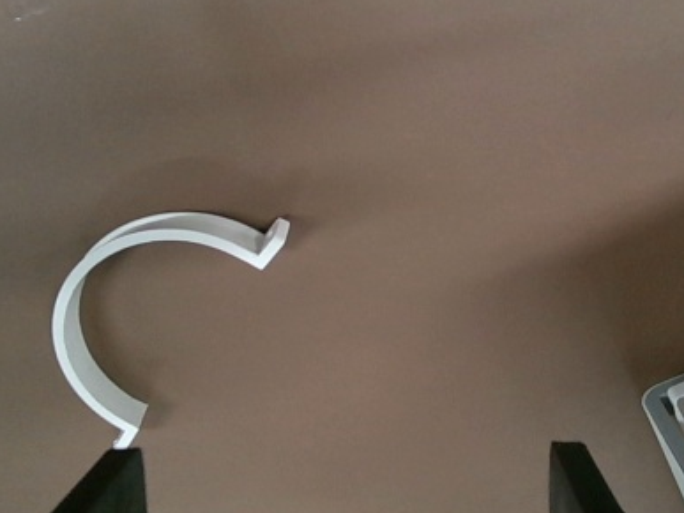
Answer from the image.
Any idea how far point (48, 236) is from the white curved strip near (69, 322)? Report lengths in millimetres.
~57 millimeters
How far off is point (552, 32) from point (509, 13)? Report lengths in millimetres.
~27 millimeters
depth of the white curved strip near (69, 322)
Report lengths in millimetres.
~449 millimeters
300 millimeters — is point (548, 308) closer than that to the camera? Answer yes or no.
no
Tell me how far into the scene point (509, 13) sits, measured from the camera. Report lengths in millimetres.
~365 millimeters
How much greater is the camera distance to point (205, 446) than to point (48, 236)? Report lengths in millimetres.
~77 millimeters
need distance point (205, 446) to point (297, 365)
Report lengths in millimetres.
~97 millimeters
